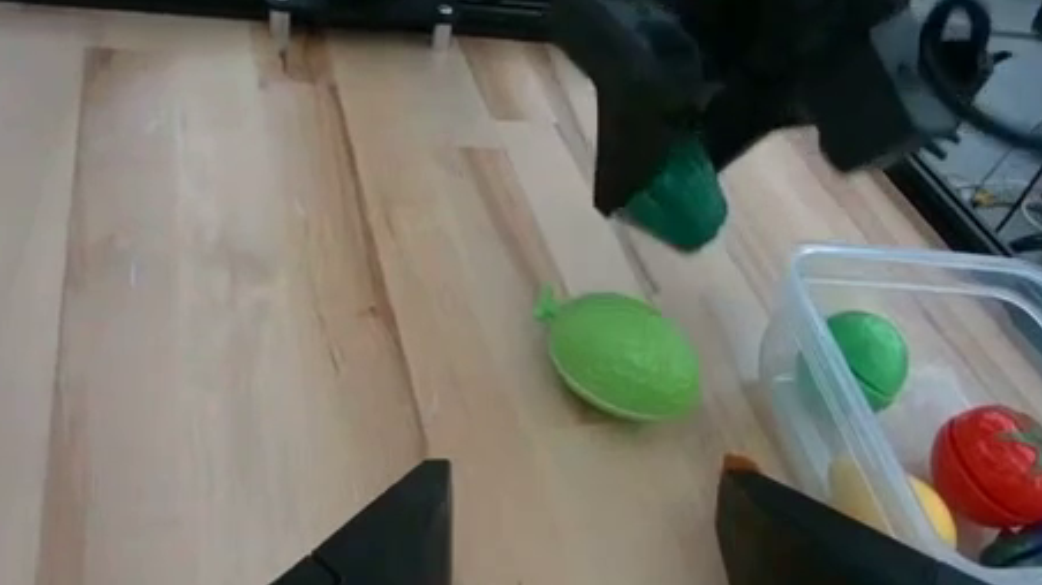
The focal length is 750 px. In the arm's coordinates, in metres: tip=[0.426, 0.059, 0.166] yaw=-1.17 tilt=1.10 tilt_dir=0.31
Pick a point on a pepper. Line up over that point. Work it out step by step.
Pepper: at (676, 192)
Going straight down, the gripper lands: below the image
Offset right in the image ≈ 0.080 m
Offset up in the image ≈ 0.223 m
Image right, in the arm's axes = (cos(yaw), sin(yaw)) = (cos(-1.17), sin(-1.17)) = (0.390, -0.921)
Image up, in the arm's axes = (-sin(yaw), cos(yaw)) = (0.921, 0.390)
Move = offset right × image right + offset up × image up = 0.080 × (0.390, -0.921) + 0.223 × (0.921, 0.390) = (0.237, 0.013) m
Goal = tip + move = (0.426, 0.059) + (0.237, 0.013) = (0.663, 0.072) m
Length of the move = √(0.237² + 0.013²) = 0.237 m
Lined up before moving (within 0.02 m)? 0.237 ≥ 0.02, so no
